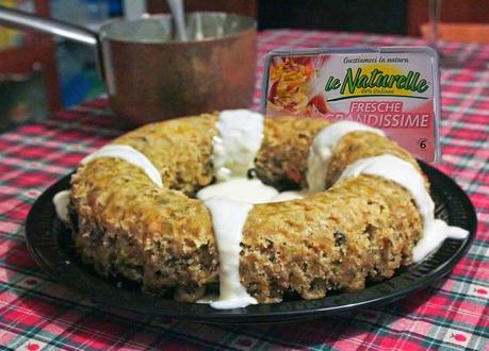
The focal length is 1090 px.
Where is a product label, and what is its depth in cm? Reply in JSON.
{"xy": [360, 93], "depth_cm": 84.0}
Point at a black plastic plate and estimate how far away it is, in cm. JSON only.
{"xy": [131, 297], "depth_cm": 76.3}
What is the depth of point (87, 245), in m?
0.814
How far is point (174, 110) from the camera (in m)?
1.120
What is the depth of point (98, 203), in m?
0.805
